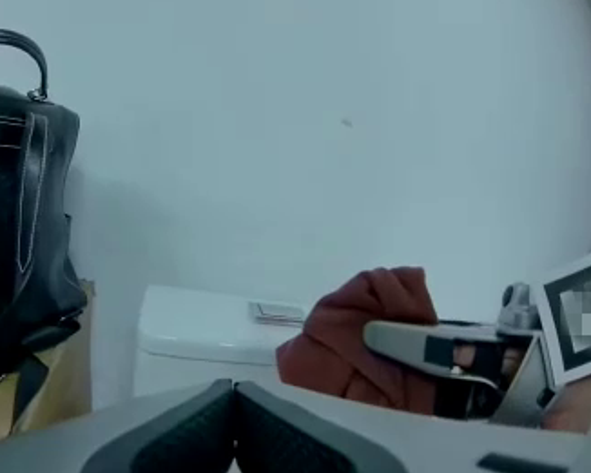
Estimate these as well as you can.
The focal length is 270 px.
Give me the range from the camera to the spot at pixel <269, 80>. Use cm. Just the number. 43.7
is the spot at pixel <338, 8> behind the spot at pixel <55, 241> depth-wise Yes.
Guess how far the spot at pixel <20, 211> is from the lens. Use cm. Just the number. 18.4
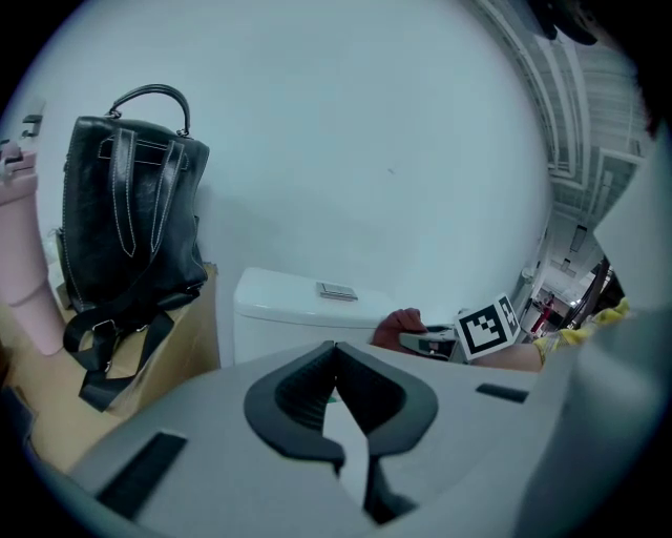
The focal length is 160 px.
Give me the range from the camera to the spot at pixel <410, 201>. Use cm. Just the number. 45.6
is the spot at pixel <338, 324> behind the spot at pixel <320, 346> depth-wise Yes.
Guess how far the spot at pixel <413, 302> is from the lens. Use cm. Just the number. 64.8
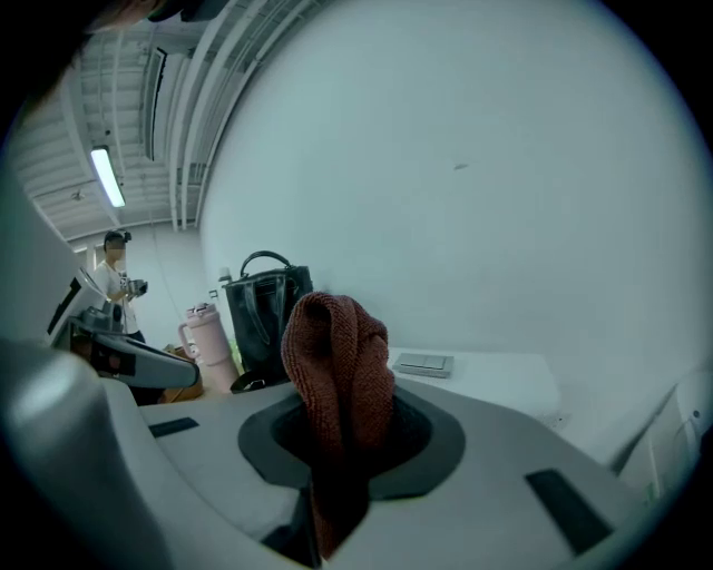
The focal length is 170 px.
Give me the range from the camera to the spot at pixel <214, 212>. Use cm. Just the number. 144.8
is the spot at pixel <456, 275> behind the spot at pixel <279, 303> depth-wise No.
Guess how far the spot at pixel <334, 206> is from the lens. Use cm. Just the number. 47.2
